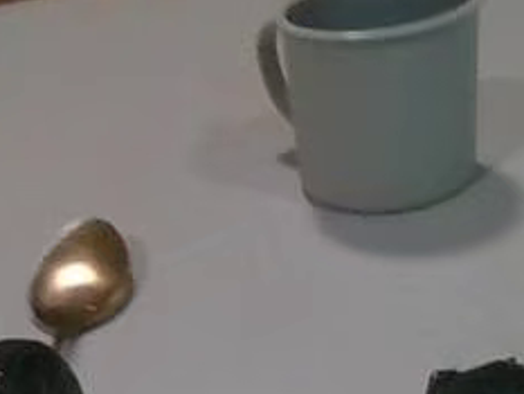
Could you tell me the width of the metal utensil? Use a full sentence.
The true width of the metal utensil is 4.3 cm.
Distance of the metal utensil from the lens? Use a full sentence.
The distance between the lens and the metal utensil is 32.6 cm.
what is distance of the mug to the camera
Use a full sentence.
The mug lies at roughly 33.1 cm from the camera.
